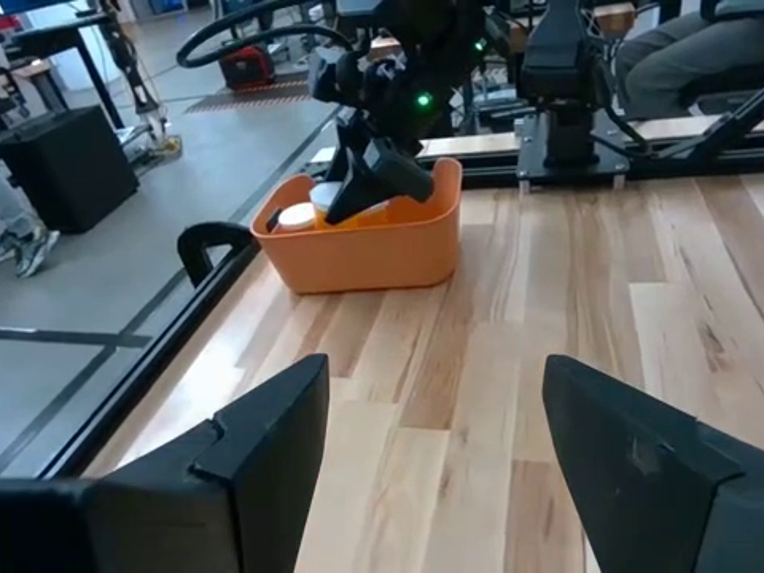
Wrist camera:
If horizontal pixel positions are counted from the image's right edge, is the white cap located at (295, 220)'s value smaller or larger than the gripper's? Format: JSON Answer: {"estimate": "larger"}
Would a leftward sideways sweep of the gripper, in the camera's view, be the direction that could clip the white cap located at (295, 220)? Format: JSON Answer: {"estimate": "yes"}
